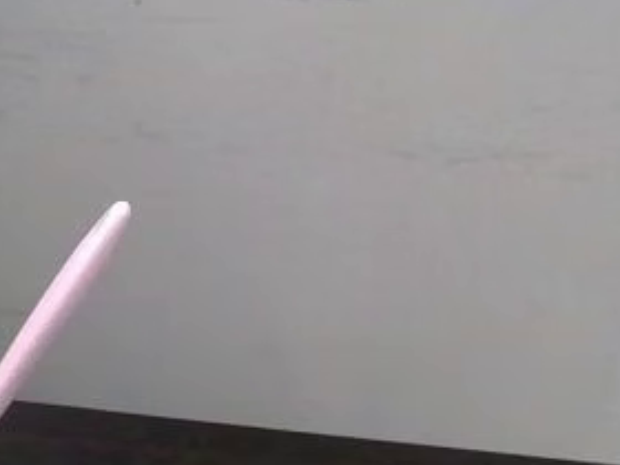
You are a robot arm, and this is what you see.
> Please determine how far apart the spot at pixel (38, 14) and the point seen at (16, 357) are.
0.585 meters
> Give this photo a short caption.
Slender object against a plain wall
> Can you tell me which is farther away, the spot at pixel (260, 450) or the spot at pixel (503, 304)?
The spot at pixel (503, 304)
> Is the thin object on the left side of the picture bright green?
No, it is pale pink, fading to white at the tip.
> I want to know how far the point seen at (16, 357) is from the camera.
0.261 meters
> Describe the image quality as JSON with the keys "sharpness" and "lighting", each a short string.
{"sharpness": "soft and slightly blurry", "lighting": "dull and fairly even"}
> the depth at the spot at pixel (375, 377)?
0.851 meters
